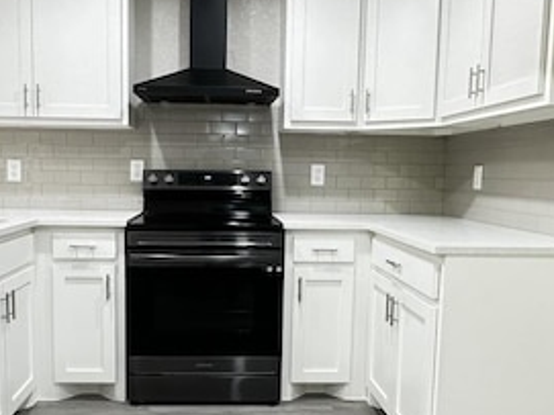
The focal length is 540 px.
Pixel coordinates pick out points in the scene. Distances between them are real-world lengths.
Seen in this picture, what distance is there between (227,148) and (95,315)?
1206 mm

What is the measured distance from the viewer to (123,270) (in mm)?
2622

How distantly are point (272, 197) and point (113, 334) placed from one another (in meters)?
1.20

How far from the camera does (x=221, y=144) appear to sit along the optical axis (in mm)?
3163

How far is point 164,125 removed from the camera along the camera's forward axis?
312 cm

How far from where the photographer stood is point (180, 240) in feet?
8.47

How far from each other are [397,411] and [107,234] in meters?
1.56

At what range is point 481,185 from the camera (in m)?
2.91

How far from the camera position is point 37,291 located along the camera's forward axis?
254 centimetres

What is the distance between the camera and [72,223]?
2.58 metres

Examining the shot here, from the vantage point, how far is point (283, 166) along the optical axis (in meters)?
3.23

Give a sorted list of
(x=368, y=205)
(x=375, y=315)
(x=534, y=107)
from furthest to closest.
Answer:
1. (x=368, y=205)
2. (x=375, y=315)
3. (x=534, y=107)

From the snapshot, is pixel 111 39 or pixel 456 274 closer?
pixel 456 274

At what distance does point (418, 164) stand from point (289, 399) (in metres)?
1.58

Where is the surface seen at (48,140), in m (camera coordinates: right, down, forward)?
(-1.33, -0.38, 3.05)

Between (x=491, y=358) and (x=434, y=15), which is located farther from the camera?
(x=434, y=15)

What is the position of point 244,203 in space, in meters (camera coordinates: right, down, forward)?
(-0.20, -0.02, 3.01)

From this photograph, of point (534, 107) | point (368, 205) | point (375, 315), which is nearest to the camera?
point (534, 107)

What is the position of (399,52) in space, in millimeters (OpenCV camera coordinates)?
(597, -770, 2813)

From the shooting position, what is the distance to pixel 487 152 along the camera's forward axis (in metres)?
2.87

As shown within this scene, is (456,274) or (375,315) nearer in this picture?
(456,274)

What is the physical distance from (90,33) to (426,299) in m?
2.05

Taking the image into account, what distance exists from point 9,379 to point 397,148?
2418mm
